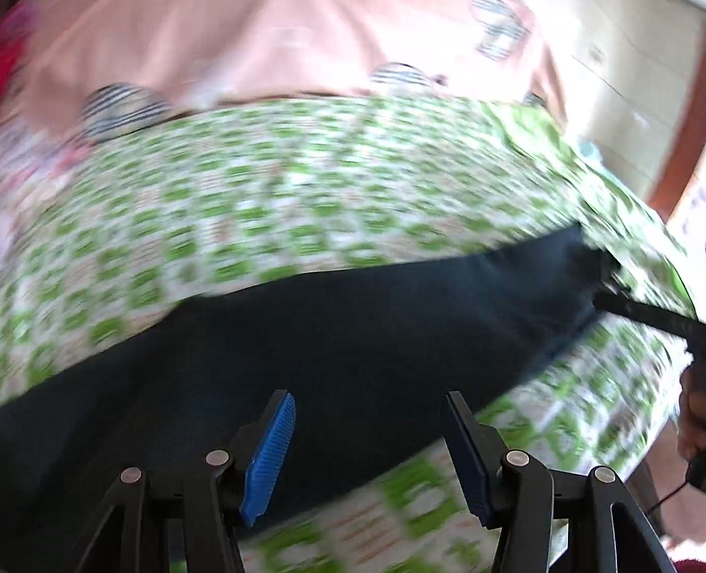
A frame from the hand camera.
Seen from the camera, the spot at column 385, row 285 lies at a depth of 26.5 cm.
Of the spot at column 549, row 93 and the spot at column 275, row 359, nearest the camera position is the spot at column 275, row 359.
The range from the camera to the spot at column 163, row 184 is 33.6 cm.
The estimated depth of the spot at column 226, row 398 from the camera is 17.4 cm.
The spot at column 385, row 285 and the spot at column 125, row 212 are 31.6 cm apart.
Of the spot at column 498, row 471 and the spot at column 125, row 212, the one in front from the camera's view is the spot at column 498, row 471.
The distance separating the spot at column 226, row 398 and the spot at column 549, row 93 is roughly 111.0 cm.
